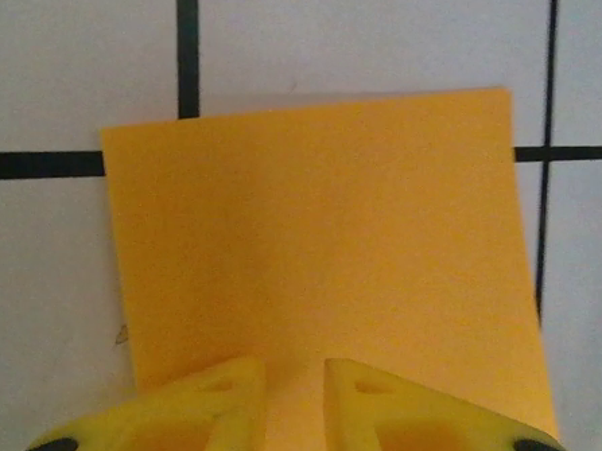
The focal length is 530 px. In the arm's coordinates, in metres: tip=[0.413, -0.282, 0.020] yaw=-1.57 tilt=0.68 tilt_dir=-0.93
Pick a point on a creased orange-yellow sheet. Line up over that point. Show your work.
Creased orange-yellow sheet: pixel (295, 238)
Where the gripper would land: (268, 366)
Gap right in the image ≈ 0.005 m
Gap up in the image ≈ 0.024 m
Image right, in the arm's axes = (cos(yaw), sin(yaw)) = (cos(-1.57), sin(-1.57)) = (0.001, -1.000)
Image up, in the arm's axes = (-sin(yaw), cos(yaw)) = (1.000, 0.001)
Move = gap right × image right + gap up × image up = 0.005 × (0.001, -1.000) + 0.024 × (1.000, 0.001) = (0.024, -0.005) m
New position = tip + move = (0.413, -0.282) + (0.024, -0.005) = (0.437, -0.287) m
Length of the move = √(0.024² + (-0.005)²) = 0.025 m
Already lined up (within 0.02 m)? 0.025 ≥ 0.02, so no
